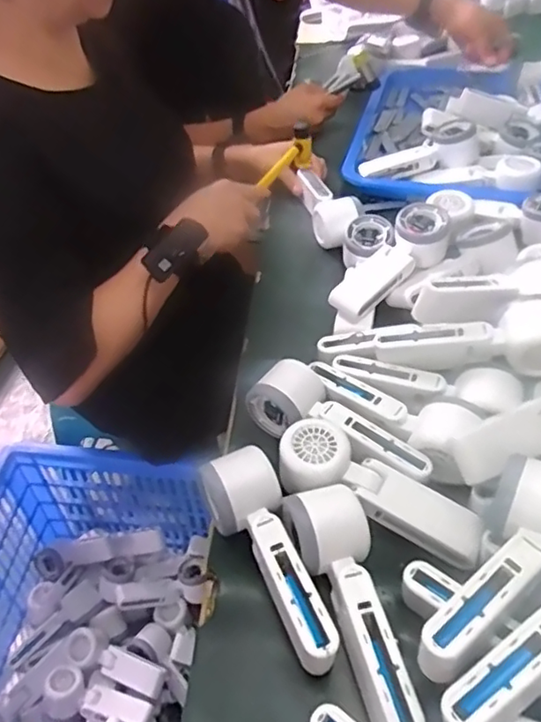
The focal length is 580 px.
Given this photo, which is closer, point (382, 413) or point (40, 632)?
point (382, 413)

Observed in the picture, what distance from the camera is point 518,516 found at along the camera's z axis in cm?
41.1

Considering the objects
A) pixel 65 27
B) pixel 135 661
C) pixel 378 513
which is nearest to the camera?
pixel 378 513

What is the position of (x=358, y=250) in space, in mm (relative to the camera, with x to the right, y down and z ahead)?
(102, -131, 681)

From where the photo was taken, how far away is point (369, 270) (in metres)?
0.654

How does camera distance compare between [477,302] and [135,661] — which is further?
[135,661]

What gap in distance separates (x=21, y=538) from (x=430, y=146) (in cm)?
90.8

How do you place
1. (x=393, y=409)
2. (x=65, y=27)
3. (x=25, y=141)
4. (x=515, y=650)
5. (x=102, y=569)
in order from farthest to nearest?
(x=102, y=569), (x=25, y=141), (x=65, y=27), (x=393, y=409), (x=515, y=650)

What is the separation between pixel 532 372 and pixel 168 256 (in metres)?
0.357

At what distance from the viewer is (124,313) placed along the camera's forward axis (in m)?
0.579

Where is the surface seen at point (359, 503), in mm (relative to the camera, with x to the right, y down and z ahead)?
(67, 107, 454)

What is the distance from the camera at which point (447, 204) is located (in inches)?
28.62

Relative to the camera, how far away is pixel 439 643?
0.352 metres

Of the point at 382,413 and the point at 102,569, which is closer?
the point at 382,413

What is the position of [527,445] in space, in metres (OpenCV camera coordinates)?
(0.201, 0.065, 0.477)

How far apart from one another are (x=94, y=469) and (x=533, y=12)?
1.471 m

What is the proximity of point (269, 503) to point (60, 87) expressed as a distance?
1.593ft

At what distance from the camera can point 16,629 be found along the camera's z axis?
982 mm

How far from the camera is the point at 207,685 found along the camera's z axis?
0.408 m

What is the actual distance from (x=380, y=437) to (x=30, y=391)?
1.226 meters

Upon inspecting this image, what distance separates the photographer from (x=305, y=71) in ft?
3.975

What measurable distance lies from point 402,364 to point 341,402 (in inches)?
2.86

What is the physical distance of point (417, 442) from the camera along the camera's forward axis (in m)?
0.500
